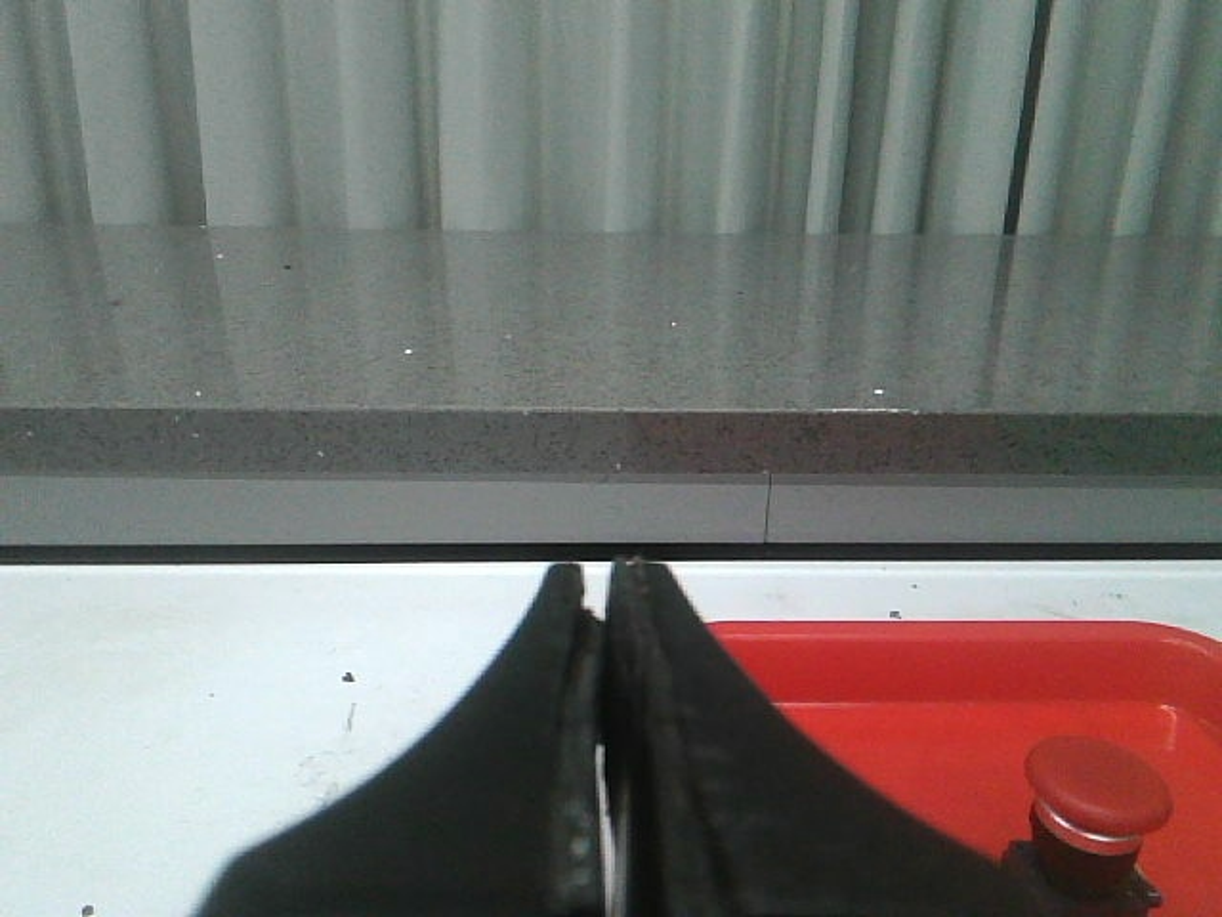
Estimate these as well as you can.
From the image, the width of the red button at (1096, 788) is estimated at 0.037 meters.
